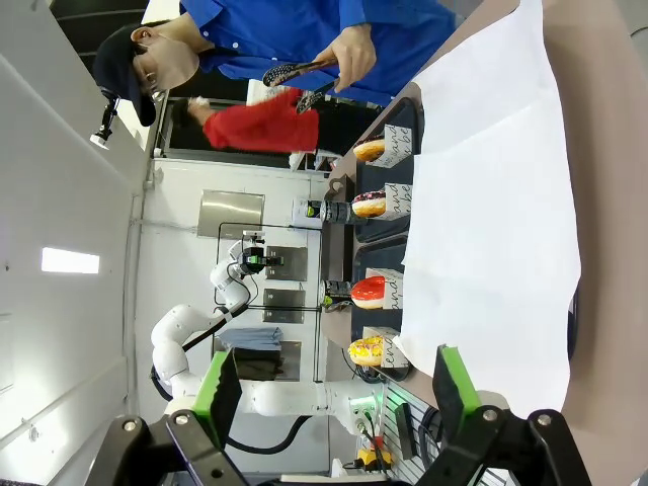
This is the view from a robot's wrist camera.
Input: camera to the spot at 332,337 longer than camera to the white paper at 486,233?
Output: Yes.
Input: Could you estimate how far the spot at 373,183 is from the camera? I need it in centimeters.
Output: ~83.4 cm.
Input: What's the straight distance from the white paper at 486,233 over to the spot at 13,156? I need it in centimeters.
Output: ~312.8 cm.
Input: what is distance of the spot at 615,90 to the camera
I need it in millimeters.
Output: ~233 mm.
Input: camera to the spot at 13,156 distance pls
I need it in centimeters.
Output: ~201.6 cm.
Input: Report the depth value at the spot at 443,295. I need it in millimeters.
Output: ~496 mm.
